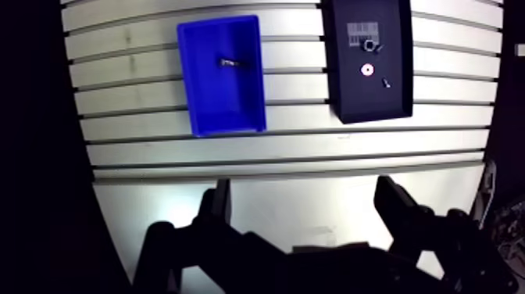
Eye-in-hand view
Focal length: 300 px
1. I'm wondering how far the small pale washer located at (365,69) is from the tiny dark screw located at (385,81).
1.6 inches.
2. What is the direct line distance between the shallow black rectangular tray located at (368,102) and the slotted aluminium table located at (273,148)?
6.8 inches.
3. The slotted aluminium table or the white barcode label, which one's closer?
The white barcode label.
4. Hey, how wide's the open rectangular blue plastic bin?
4.0 inches.
